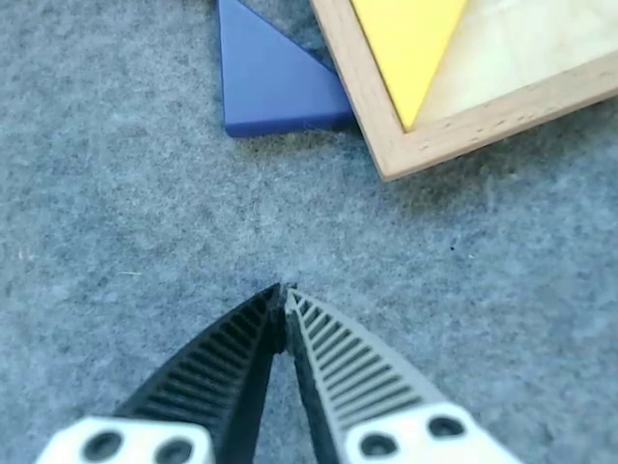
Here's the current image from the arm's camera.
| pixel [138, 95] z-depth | 6 in. |
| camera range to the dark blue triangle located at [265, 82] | 5 in. |
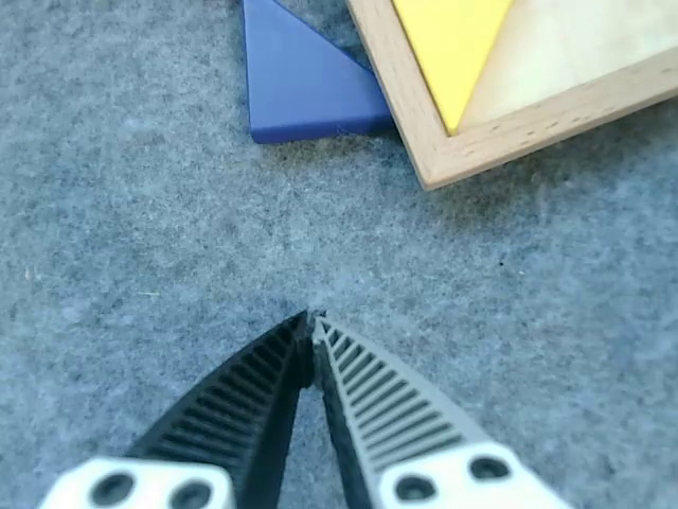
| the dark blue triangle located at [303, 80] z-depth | 5 in. |
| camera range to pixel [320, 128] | 5 in. |
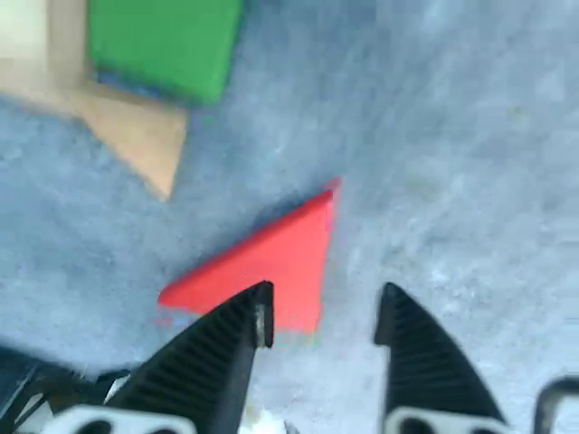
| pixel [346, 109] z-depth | 5 in. |
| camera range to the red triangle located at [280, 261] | 6 in. |
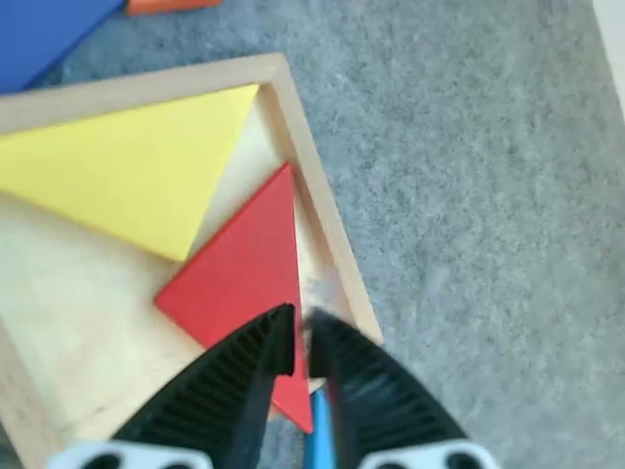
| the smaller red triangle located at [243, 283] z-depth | 6 in. |
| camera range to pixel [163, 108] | 6 in. |
